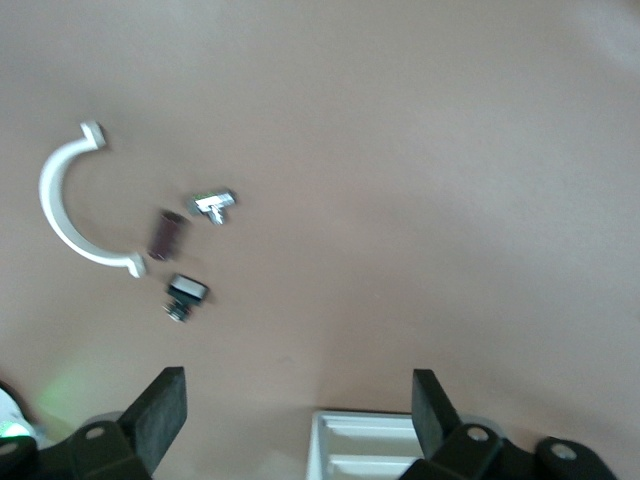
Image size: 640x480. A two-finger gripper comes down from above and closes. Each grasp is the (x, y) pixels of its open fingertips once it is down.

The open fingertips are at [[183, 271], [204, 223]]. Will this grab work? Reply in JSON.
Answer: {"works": false, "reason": "misses"}

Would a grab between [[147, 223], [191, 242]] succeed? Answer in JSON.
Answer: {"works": true}

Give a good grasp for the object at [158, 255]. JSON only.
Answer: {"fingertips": [[150, 228], [185, 243]]}

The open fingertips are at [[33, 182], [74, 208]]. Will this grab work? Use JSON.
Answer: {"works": true}

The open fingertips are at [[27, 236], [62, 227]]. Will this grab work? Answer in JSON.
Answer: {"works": false, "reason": "finger_hits_object"}

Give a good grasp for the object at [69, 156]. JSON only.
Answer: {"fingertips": [[42, 221], [77, 211]]}

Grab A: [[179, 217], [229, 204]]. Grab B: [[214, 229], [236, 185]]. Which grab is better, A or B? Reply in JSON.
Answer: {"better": "B", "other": "finger_hits_object"}

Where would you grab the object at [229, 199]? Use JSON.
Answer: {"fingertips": [[206, 227], [228, 179]]}

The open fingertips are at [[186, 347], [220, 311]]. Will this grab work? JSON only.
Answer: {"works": false, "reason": "misses"}

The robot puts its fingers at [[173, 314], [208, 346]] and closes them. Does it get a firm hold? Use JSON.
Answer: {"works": false, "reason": "finger_hits_object"}

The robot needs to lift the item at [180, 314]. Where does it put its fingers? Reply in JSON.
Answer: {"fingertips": [[163, 289], [210, 304]]}

